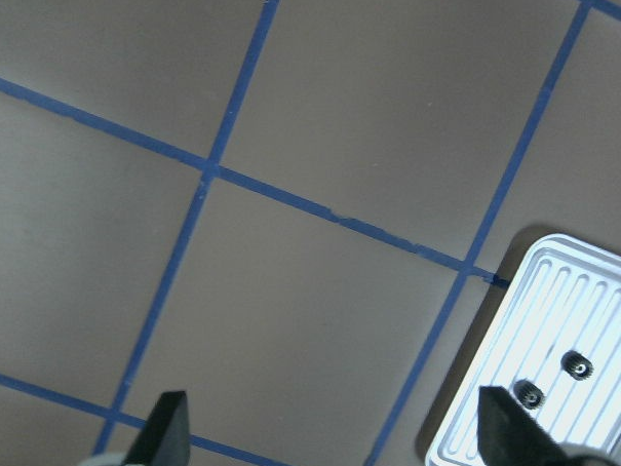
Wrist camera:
In camera coordinates, the ribbed metal tray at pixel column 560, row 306 has a depth of 417 millimeters.
The horizontal offset in the image from the tool tip to the ribbed metal tray is 220 millimeters to the right.
